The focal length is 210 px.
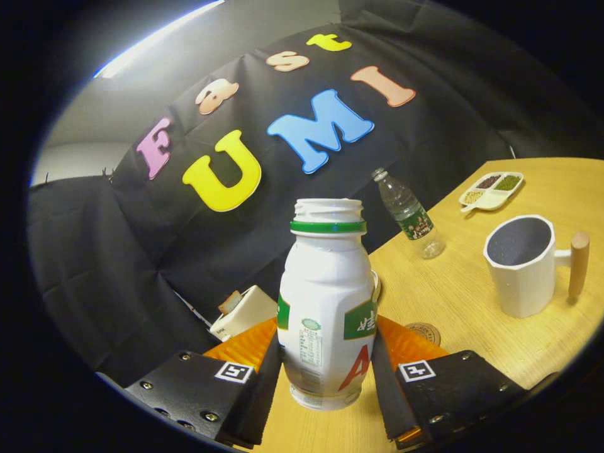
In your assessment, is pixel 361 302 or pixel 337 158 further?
pixel 337 158

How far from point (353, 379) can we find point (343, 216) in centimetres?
11.3

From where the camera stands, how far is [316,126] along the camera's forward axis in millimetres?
748

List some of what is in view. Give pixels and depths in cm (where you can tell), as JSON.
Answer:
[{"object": "clear water bottle", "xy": [410, 213]}, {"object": "small round brown coaster", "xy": [423, 332]}, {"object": "wooden table", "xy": [462, 301], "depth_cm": 20.1}, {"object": "white divided dish", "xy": [492, 190], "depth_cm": 34.8}, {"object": "white faceted cup", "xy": [523, 263]}, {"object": "white plastic juice bottle", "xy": [325, 301], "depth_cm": 8.6}]

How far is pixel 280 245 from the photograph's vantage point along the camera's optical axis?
79.9 centimetres

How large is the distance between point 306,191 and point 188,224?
0.55m

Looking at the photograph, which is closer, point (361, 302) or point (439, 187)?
point (361, 302)

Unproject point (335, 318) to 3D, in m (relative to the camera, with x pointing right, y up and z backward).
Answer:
(0.014, -0.049, -0.085)

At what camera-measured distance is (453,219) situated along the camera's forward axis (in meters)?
0.42

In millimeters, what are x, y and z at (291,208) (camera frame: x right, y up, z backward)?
(-41, 78, -786)

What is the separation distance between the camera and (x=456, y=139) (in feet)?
2.23

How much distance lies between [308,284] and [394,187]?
13.21 inches

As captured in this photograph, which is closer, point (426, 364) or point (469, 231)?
point (426, 364)

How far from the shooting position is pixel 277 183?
0.78 m

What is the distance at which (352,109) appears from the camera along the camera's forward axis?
72.5 cm

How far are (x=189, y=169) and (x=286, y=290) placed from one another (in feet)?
3.05

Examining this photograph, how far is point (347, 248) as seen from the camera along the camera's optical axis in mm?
94

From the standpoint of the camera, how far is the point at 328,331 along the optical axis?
8.5cm
